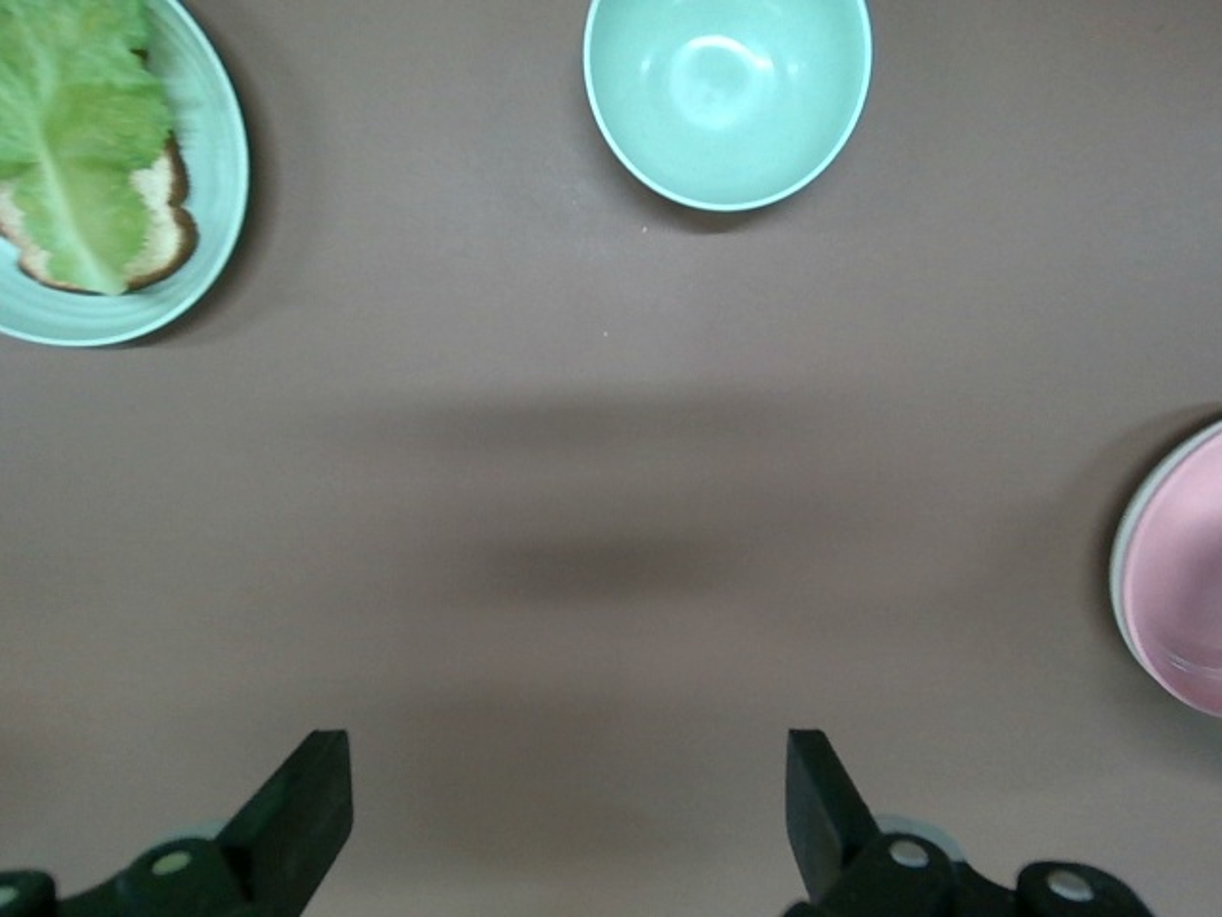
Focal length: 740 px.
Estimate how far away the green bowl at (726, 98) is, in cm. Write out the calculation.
Actual size ≈ 13.0 cm
Edges: (590, 106), (862, 106)
Apparent size = 862 - 590 = 272 px
Distance = focal length · actual size / apparent size = 740 · 13.0 / 272 = 35.4 cm
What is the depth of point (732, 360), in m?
0.423
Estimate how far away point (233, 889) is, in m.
0.097
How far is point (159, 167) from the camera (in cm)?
38.2
